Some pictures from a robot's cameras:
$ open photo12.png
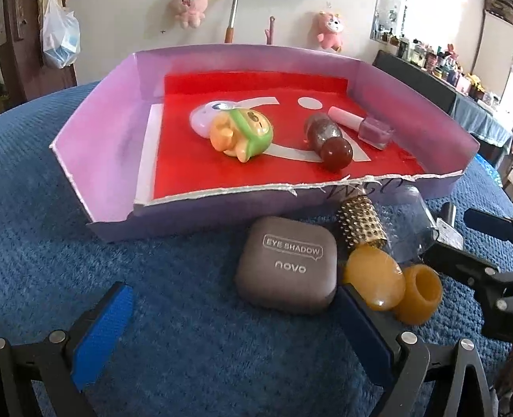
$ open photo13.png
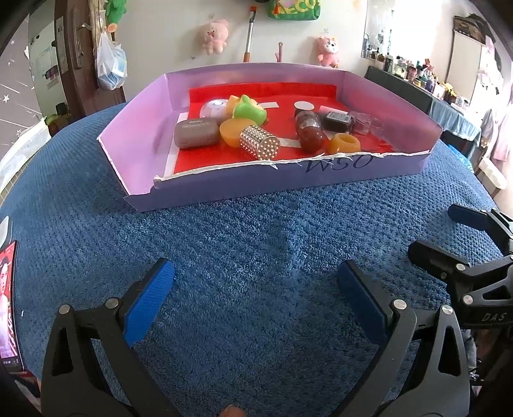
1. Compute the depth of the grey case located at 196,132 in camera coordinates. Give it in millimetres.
185 millimetres
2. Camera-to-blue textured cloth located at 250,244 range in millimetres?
123 millimetres
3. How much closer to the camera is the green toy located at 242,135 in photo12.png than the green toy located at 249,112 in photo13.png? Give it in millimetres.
30 millimetres
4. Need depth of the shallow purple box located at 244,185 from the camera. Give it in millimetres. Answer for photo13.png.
133 millimetres
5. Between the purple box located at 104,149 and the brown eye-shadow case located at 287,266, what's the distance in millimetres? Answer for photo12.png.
135 millimetres
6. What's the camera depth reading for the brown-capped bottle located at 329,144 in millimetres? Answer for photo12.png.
183 millimetres
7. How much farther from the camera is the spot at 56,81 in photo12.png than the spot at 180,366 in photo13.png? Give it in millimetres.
570 millimetres
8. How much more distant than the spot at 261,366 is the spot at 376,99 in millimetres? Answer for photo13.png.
153 millimetres
